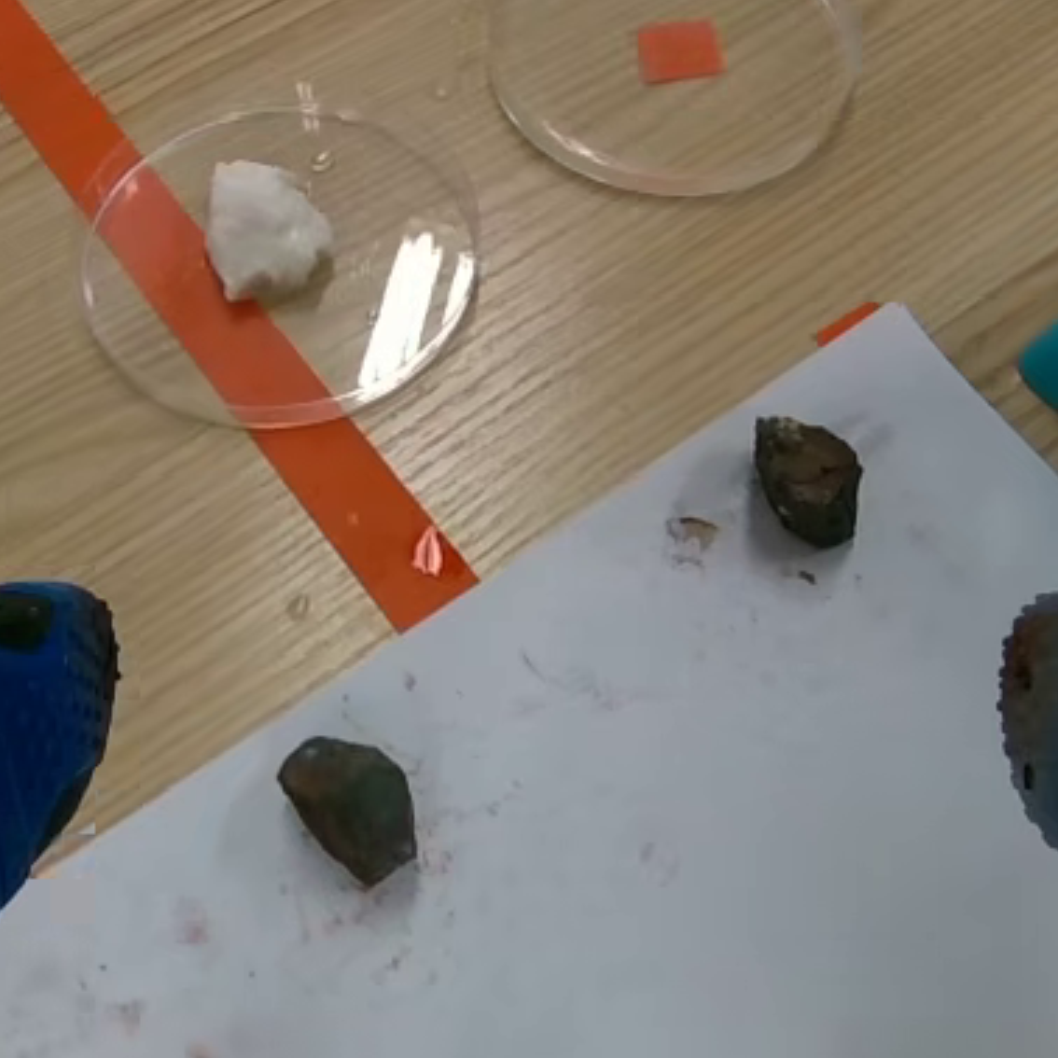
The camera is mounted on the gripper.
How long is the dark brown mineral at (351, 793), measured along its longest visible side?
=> 2.9cm
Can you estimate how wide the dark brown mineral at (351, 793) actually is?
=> 1.9cm
